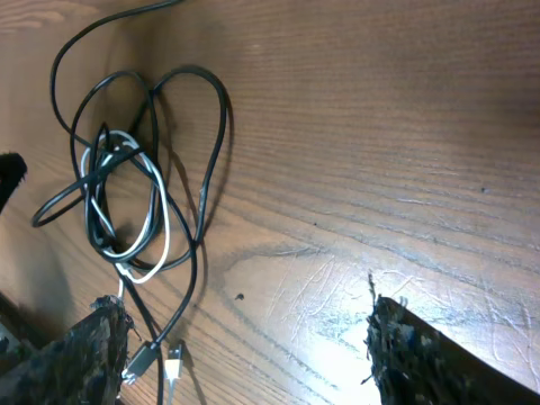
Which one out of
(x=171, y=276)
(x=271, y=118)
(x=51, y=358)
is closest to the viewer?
(x=51, y=358)

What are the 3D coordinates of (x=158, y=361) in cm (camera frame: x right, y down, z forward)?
(-9.8, 13.9, 31.2)

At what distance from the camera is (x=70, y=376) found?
0.063 m

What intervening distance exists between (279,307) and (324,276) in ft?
0.134

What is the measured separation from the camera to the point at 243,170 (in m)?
0.260

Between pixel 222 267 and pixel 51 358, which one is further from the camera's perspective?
pixel 222 267

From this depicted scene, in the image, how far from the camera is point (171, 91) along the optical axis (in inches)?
11.92

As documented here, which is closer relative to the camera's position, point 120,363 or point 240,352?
point 120,363

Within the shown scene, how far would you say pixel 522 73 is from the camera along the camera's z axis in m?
0.173

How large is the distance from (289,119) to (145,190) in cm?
15.5

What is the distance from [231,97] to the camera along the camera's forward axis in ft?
0.875

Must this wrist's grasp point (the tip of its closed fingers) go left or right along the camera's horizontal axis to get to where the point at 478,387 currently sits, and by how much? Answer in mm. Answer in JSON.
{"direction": "right", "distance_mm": 41}

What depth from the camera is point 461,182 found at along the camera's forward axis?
7.34 inches

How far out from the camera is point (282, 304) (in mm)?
243

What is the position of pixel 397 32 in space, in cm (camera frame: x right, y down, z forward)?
(6.9, -9.3, 20.3)

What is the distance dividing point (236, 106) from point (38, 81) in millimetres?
335

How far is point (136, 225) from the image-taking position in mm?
329

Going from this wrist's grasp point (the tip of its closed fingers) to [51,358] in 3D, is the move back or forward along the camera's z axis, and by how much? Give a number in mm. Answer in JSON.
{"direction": "back", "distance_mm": 33}

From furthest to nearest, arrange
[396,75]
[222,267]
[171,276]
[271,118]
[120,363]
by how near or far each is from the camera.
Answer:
1. [171,276]
2. [222,267]
3. [271,118]
4. [396,75]
5. [120,363]

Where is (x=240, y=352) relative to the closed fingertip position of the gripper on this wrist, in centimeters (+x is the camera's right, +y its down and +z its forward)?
(-1.4, 7.4, 16.8)

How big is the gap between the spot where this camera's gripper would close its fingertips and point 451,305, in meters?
0.137

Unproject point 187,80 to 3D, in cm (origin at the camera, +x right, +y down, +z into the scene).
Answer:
(-6.7, -9.9, 29.1)

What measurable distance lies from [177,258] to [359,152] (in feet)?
0.561

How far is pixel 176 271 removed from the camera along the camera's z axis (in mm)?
300

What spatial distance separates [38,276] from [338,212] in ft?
1.351

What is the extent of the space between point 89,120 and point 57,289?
0.670ft

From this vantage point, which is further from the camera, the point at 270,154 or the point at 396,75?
the point at 270,154
